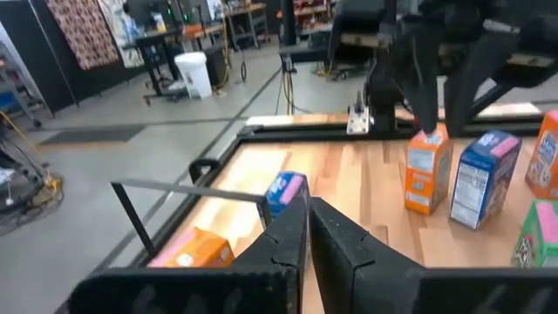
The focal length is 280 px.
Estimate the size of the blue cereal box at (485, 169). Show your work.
Physical size ≈ 13.7 cm
Endpoints: (469, 226), (496, 131)
Apparent size = √((496 - 469)² + (226 - 131)²) = 99 px
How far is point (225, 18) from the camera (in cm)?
533.5
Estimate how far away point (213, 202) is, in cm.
56.4
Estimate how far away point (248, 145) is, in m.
0.757
